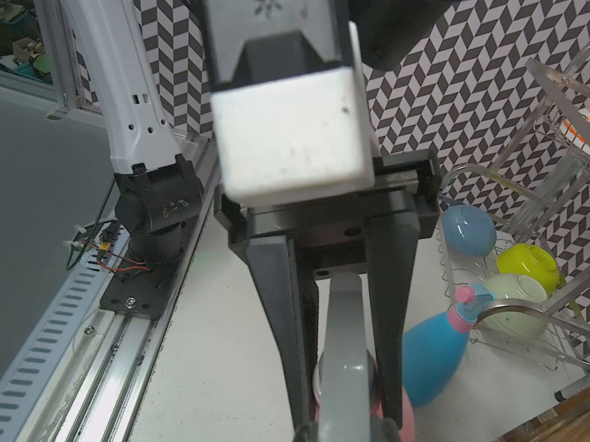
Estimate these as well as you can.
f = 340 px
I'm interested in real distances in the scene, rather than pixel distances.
The point at (541, 269) lies at a distance from the point at (503, 404) of about 0.259 metres.
The depth of the point at (396, 203) is 0.136 metres.
The straight-line distance between the point at (147, 395) and the point at (470, 291) is 0.377 metres.
In camera coordinates, the point at (503, 404) has a depth of 0.477 metres.
From the lens, the point at (273, 130) is about 0.068 metres away.
